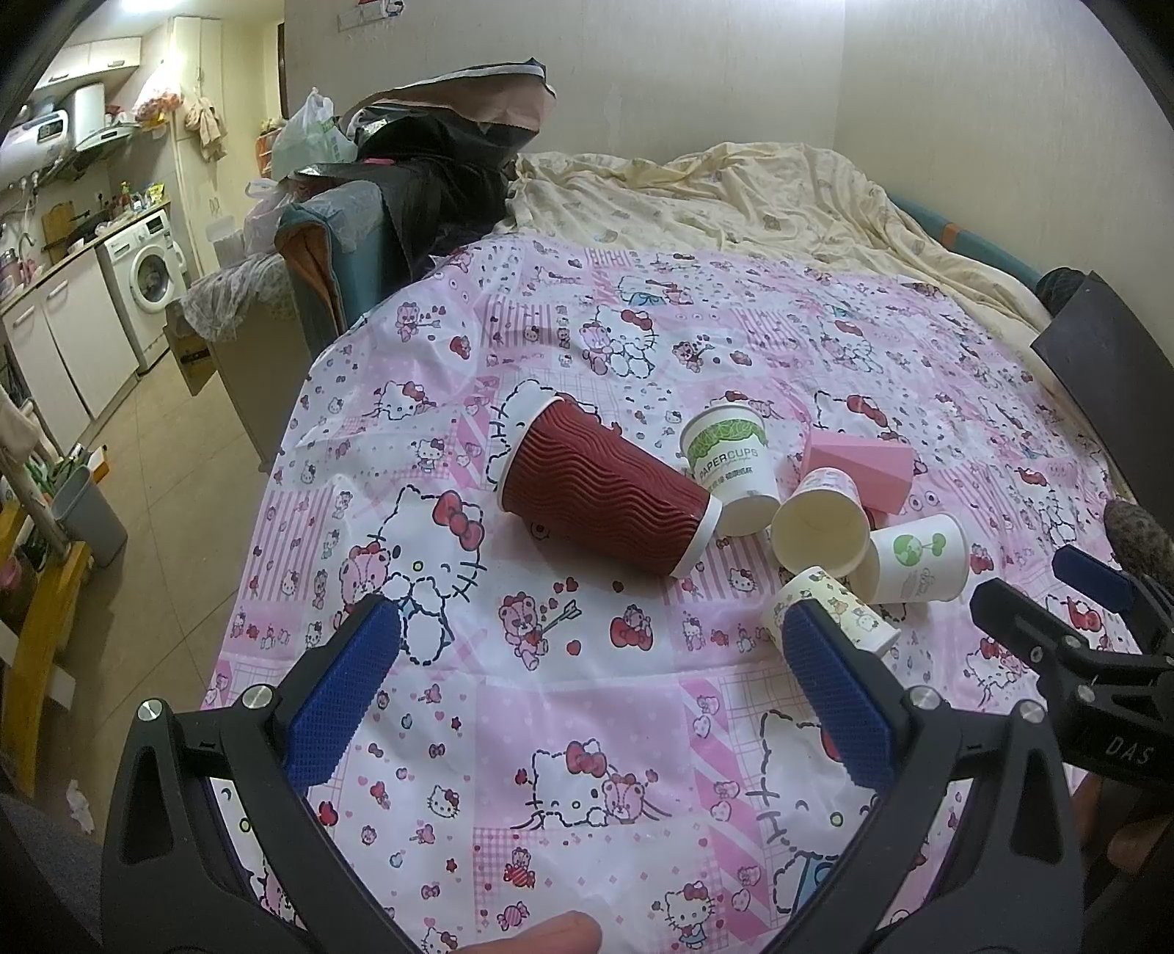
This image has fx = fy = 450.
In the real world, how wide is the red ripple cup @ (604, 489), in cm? 7.4 centimetres
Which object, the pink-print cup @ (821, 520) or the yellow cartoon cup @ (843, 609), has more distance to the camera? The pink-print cup
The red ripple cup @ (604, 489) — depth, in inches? 10.5 inches
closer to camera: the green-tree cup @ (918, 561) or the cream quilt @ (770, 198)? The green-tree cup
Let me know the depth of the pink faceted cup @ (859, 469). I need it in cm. 32.3 centimetres
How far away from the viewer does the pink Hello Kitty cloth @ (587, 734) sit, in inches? 8.6 inches
